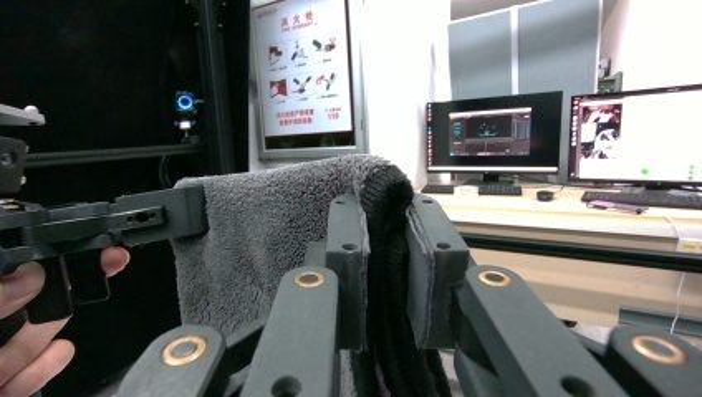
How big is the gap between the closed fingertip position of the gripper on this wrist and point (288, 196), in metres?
0.033

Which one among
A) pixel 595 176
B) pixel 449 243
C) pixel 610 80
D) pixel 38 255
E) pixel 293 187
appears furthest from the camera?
pixel 610 80

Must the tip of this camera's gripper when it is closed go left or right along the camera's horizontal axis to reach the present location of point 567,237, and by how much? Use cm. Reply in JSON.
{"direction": "right", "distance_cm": 74.4}

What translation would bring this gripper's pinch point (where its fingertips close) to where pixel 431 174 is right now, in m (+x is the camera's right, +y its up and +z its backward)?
(0.432, 0.135, -1.852)

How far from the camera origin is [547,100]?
5.176 feet

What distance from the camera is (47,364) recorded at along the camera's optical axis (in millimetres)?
179

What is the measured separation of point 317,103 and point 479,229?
89.2 centimetres

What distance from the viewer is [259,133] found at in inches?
72.29

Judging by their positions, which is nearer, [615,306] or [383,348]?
[383,348]

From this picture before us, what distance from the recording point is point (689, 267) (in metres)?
0.847

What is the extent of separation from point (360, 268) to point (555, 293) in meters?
1.517

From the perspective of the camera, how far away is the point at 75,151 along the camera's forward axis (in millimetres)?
1189

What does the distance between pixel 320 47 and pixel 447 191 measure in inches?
34.19

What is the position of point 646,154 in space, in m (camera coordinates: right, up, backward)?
(1.148, 0.169, -1.382)

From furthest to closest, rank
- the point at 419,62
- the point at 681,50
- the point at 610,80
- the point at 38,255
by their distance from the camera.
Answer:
the point at 610,80
the point at 681,50
the point at 419,62
the point at 38,255

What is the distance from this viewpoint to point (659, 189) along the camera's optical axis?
1408 millimetres

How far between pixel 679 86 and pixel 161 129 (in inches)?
78.48

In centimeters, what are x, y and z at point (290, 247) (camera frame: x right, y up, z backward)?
(-2.1, -1.7, -12.4)

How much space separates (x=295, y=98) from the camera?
1.701m

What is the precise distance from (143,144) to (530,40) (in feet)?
5.936

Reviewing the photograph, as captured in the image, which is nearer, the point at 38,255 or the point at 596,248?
the point at 38,255

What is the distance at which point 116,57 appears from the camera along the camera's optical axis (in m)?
1.318

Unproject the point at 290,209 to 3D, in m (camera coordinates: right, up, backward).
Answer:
(-0.021, -0.004, -0.124)

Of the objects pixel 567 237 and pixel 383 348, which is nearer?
pixel 383 348

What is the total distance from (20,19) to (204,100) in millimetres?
615

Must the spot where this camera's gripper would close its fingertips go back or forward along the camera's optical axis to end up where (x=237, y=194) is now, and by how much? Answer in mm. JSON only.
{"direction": "forward", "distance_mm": 45}

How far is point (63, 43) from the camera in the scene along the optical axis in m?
1.170
